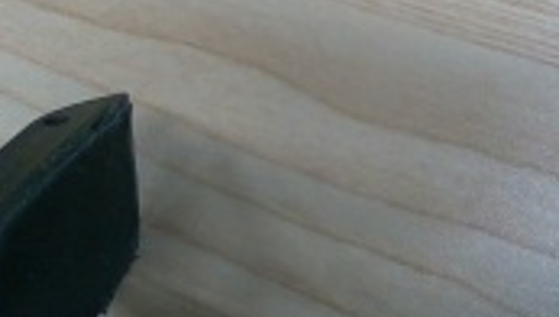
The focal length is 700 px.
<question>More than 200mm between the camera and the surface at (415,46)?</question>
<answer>no</answer>
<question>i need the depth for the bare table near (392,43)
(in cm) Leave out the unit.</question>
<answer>11</answer>
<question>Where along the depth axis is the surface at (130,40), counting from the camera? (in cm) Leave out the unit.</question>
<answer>12</answer>
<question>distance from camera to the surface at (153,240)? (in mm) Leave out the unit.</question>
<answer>103</answer>
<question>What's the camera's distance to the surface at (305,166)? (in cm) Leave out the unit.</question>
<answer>11</answer>
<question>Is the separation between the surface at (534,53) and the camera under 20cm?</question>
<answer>yes</answer>
